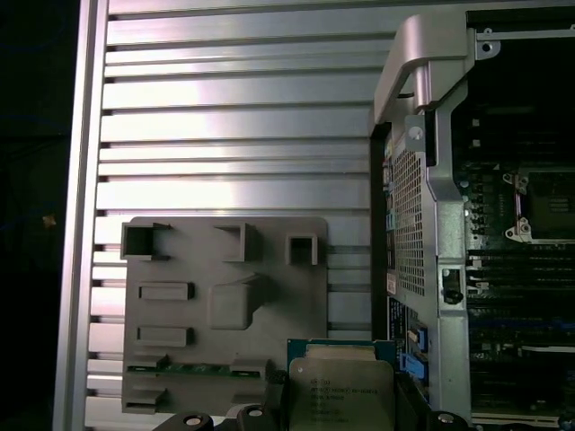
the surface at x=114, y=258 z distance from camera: 398 mm
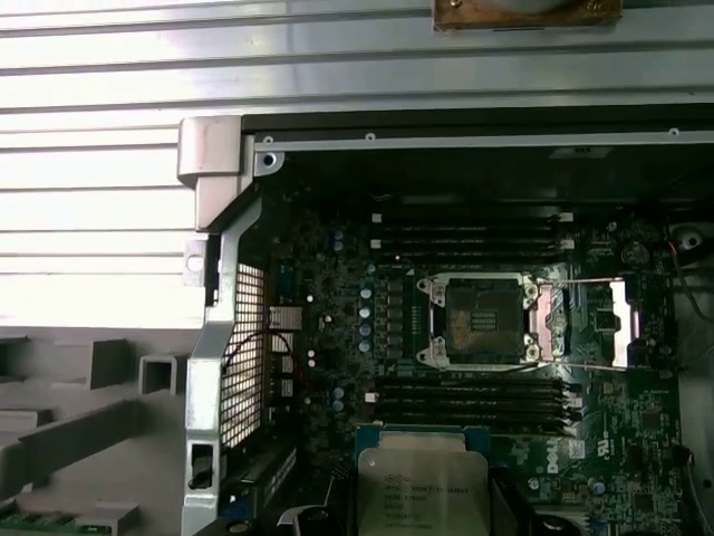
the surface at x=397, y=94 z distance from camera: 378 mm
